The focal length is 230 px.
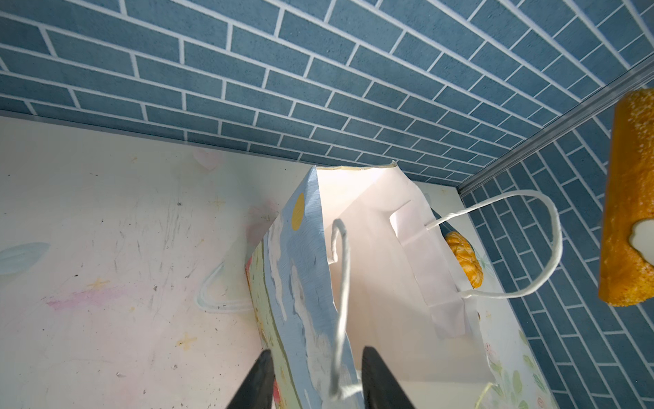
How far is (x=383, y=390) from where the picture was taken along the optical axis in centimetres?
6.7

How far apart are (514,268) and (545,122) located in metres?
0.402

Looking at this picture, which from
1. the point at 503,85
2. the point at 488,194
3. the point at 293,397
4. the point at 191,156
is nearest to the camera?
the point at 293,397

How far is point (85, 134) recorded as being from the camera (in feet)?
1.284

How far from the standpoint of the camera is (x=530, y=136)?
72.8cm

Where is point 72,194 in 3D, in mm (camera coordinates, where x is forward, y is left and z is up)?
(339, 386, 15)

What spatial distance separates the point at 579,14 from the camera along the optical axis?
440mm

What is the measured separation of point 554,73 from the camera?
1.775 ft

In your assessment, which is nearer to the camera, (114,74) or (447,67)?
(114,74)

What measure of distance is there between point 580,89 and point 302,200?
2.570 ft

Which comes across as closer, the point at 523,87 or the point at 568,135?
the point at 523,87

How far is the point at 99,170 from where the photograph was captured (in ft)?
1.221

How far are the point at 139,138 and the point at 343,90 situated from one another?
0.389m

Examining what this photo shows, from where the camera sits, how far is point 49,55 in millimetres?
314

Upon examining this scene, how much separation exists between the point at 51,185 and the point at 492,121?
0.897 m

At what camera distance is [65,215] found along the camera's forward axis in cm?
32.2

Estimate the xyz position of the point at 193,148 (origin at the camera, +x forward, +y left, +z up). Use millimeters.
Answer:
(466, 269, 103)
